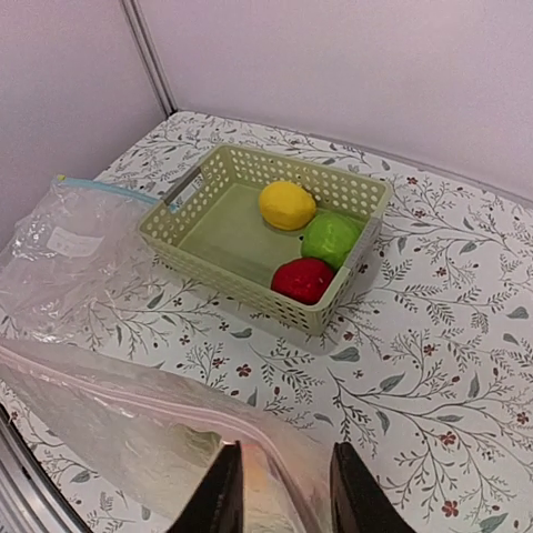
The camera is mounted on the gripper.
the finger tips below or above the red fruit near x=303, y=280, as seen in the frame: below
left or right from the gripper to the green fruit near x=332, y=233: right
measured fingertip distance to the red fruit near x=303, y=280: 12.5 inches
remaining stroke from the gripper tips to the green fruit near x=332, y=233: 13.9 inches
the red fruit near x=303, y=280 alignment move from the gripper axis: right: 1.0 inches, then down: 4.0 inches
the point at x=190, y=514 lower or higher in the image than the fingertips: lower
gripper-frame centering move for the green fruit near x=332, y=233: right: 2.4 inches, then down: 2.7 inches
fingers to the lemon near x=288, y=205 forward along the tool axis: 17.0 inches
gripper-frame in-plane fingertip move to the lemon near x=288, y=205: right: 0.4 inches, then down: 2.3 inches
